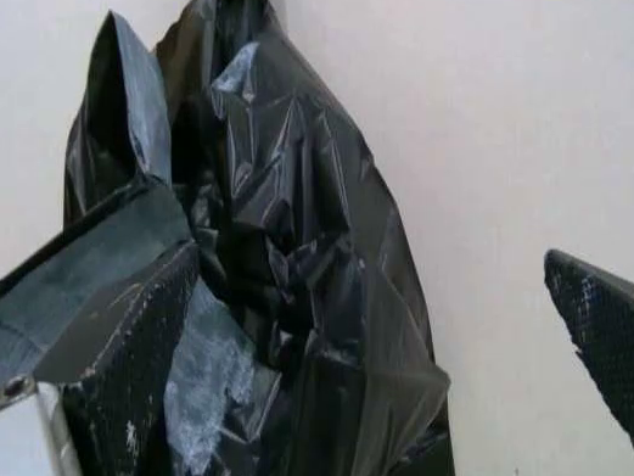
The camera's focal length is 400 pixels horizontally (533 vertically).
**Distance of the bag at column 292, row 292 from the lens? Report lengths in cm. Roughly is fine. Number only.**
21

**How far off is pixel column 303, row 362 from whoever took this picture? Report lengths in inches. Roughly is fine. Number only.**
8

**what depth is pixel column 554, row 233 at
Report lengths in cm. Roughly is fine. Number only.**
32

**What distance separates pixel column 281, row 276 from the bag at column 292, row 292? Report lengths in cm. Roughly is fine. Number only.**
1

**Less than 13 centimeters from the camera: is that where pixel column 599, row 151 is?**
no

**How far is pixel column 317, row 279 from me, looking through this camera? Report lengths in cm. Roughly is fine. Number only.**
21

